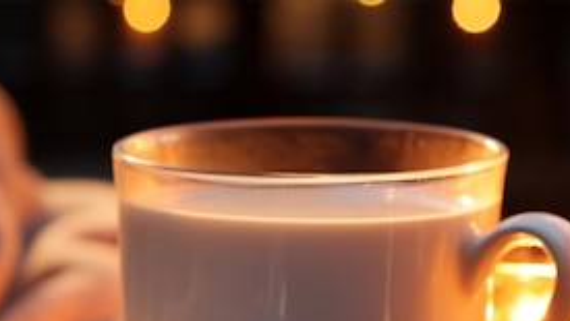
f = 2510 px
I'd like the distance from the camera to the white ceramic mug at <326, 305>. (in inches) 22.8 inches
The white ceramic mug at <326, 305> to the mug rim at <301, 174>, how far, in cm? 3.9 centimetres
